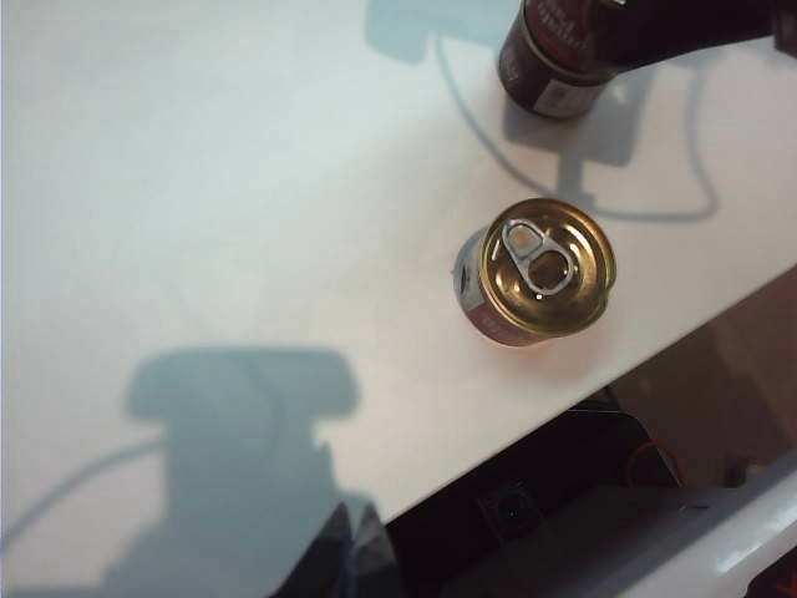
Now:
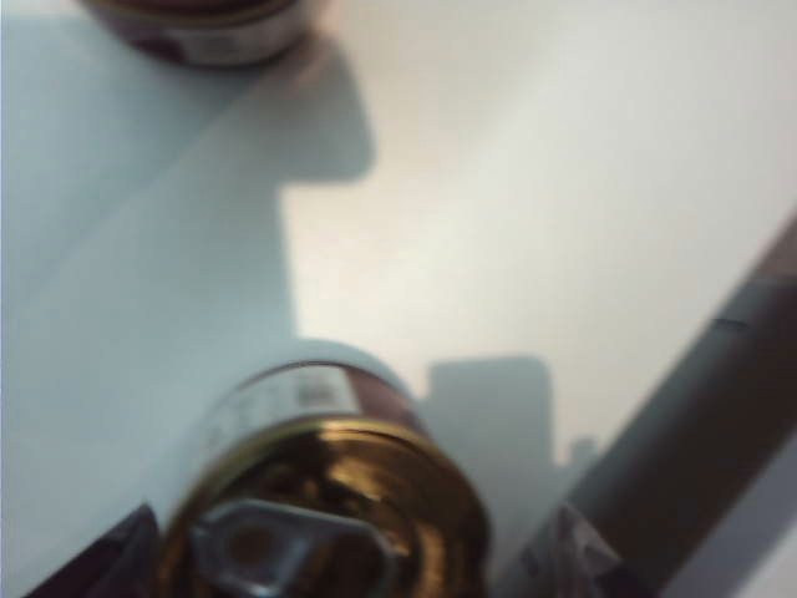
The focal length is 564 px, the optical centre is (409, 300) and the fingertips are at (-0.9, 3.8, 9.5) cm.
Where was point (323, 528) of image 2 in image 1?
[549, 244]
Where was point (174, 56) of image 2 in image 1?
[529, 105]
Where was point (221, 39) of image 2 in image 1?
[561, 92]
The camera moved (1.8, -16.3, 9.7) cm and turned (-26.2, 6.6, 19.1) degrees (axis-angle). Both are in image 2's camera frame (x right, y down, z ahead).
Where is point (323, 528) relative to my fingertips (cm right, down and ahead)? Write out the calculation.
In image 1: (549, 244)
Lens distortion: small
Corrected for the turn = (549, 244) rotated by (26.2, -6.6, -19.1) degrees = (423, -84)
Disparity in y = -84 − 528 = -612 px
Pixels from centre = -84 − 300 = -384 px
Depth = (focal length × move down − pixels from centre × move ahead) ÷ disparity = (564 × (-16.3) − (-384) × 9.7) ÷ (-612) = (-9193.2 − (-3724.8)) ÷ (-612) = -5468.4 ÷ (-612) = 8.9 cm
Right of the camera = (x − centre x) × depth ÷ focal length = (323 − 409) × 8.9 ÷ 564 = -1.4 cm
Down from the camera = (y − centre y) × depth ÷ focal length = (528 − 300) × 8.9 ÷ 564 = 3.6 cm
From the fingertips = (right, down, depth) − fingertips = (-1.4, 3.6, 8.9) − (-0.9, 3.8, 9.5) = (-0.5, -0.2, -0.6) cm
Would closing now pinch that exact spot? yes
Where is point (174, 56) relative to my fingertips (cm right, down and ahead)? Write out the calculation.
In image 1: (529, 105)
Lens distortion: small
Corrected for the turn = (529, 105) rotated by (26.2, -6.6, -19.1) degrees = (346, -290)
Disparity in y = -290 − 56 = -346 px
Pixels from centre = -290 − 300 = -590 px
Depth = (focal length × move down − pixels from centre × move ahead) ÷ disparity = (564 × (-16.3) − (-590) × 9.7) ÷ (-346) = (-9193.2 − (-5723)) ÷ (-346) = -3470.2 ÷ (-346) = 10.0 cm
Right of the camera = (x − centre x) × depth ÷ focal length = (174 − 409) × 10.0 ÷ 564 = -4.2 cm
Down from the camera = (y − centre y) × depth ÷ focal length = (56 − 300) × 10.0 ÷ 564 = -4.3 cm
From the fingertips = (right, down, depth) − fingertips = (-4.2, -4.3, 10.0) − (-0.9, 3.8, 9.5) = (-3.3, -8.1, 0.5) cm
Would closing now pinch that exact spot? no
